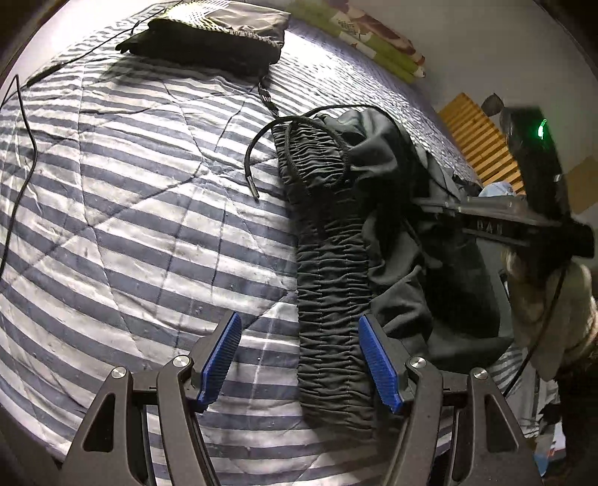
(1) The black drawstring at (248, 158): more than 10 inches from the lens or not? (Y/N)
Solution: N.
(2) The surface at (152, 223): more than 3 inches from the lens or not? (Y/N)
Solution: Y.
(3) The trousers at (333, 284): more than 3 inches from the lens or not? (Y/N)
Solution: Y.
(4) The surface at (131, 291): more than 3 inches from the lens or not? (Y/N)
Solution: Y.
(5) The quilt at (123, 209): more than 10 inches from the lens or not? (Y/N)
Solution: N.
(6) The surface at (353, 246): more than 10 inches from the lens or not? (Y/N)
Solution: N.
